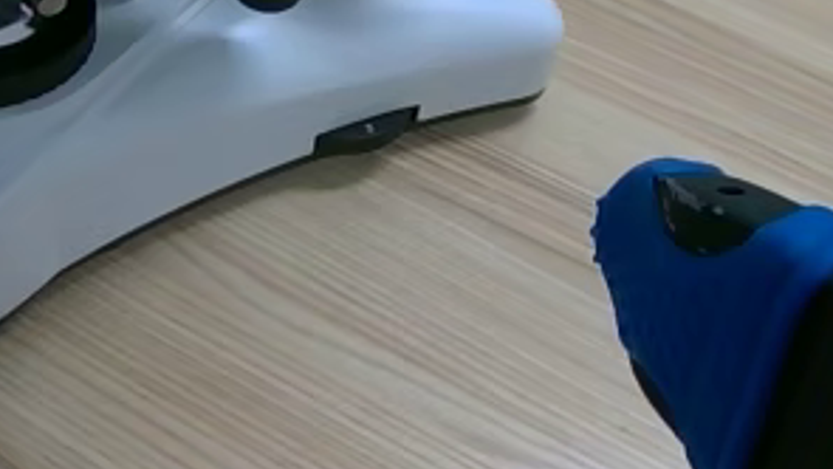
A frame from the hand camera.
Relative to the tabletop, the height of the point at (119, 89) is 0.070 meters.
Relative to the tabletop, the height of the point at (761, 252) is 0.230 meters.
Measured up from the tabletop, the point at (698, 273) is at 0.221 meters.
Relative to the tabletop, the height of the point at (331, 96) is 0.042 meters.
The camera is 0.306 meters above the tabletop.
